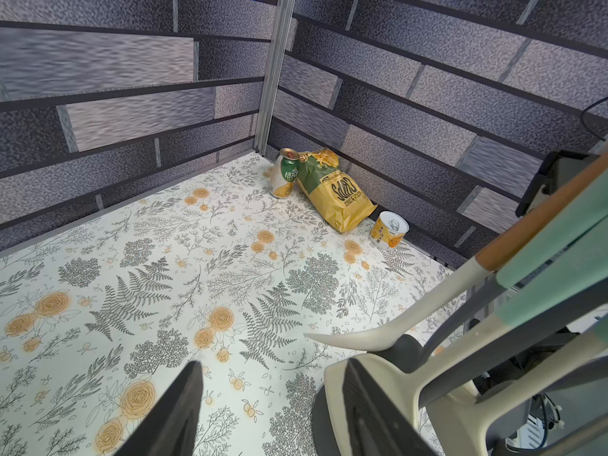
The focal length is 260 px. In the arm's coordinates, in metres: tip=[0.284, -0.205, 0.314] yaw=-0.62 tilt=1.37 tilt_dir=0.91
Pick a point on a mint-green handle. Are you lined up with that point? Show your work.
Mint-green handle: at (542, 295)
Going straight down, the gripper lands: below the image
Error right in the image: about 0.153 m
Error up in the image: about 0.045 m
Image right, in the arm's axes = (cos(yaw), sin(yaw)) = (cos(-0.62), sin(-0.62)) = (0.814, -0.581)
Image up, in the arm's axes = (-sin(yaw), cos(yaw)) = (0.581, 0.814)
Move = error right * image right + error up * image up = 0.153 * (0.814, -0.581) + 0.045 * (0.581, 0.814) = (0.151, -0.052) m
Target = tip + move = (0.284, -0.205) + (0.151, -0.052) = (0.435, -0.257) m
Length of the move = sqrt(0.151^2 + (-0.052)^2) = 0.160 m
Lined up (within 0.02 m)? 0.160 >= 0.02, so no
